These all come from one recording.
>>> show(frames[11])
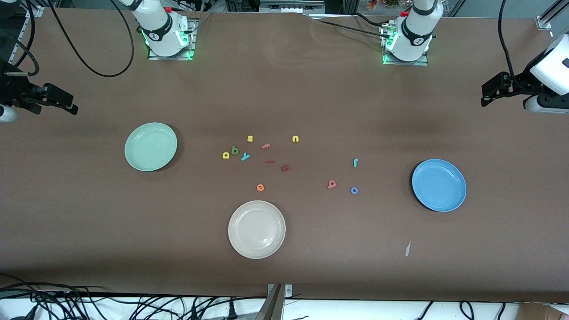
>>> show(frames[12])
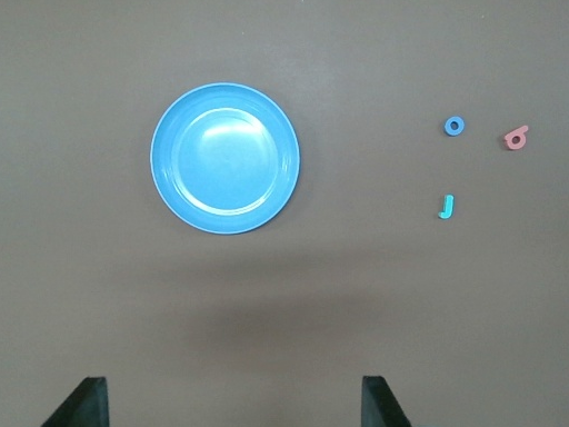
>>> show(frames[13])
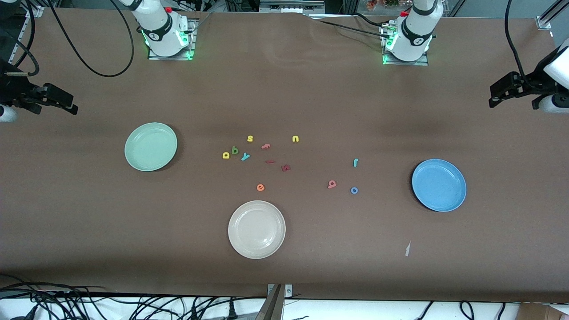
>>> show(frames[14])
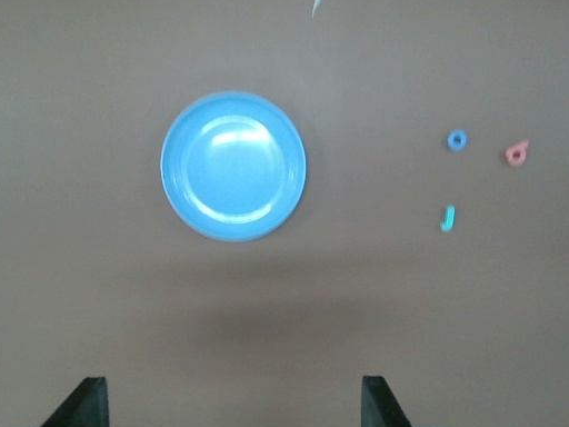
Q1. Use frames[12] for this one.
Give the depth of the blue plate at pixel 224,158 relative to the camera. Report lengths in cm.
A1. Maybe 58.2 cm.

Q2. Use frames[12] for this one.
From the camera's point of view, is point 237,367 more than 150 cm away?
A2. No

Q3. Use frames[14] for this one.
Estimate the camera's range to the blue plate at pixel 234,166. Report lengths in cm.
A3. The blue plate at pixel 234,166 sits about 59.8 cm away.

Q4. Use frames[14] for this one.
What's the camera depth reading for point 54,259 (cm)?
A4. That's 61.5 cm.

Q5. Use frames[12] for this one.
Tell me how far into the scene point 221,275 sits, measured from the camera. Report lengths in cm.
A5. That's 60.8 cm.

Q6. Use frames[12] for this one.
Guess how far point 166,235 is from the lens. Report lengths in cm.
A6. The depth is 60.0 cm.

